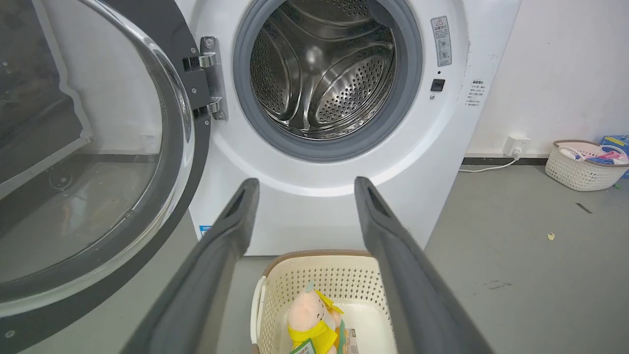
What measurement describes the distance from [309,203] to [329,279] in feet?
0.584

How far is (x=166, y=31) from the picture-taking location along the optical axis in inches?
11.69

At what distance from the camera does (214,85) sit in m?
0.419

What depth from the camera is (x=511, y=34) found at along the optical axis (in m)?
0.845

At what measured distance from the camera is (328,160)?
0.516 meters

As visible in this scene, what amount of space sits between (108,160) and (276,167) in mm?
287

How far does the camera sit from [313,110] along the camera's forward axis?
2.708ft

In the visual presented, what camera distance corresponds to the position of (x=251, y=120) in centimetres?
46.1

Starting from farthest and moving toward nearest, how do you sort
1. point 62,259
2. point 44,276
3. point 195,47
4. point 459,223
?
point 459,223 > point 195,47 > point 62,259 > point 44,276

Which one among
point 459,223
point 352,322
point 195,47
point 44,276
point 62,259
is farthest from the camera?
point 459,223

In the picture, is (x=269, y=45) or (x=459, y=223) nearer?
(x=269, y=45)

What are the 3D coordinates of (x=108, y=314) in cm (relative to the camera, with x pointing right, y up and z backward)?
(-46.2, -32.7, -52.5)

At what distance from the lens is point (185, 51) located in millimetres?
332

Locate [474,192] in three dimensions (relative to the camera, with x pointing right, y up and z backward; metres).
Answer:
(0.675, -0.085, -0.970)

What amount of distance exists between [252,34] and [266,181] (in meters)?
0.277

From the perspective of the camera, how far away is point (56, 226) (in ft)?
0.824

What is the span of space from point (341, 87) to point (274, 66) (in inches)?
8.68

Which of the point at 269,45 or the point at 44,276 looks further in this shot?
the point at 269,45

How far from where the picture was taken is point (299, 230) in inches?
23.25

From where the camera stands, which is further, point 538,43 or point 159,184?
point 538,43

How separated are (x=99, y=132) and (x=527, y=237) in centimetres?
110.8

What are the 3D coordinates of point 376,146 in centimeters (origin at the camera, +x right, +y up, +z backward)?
(13.7, 5.3, -50.4)

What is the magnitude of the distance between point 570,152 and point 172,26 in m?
1.517
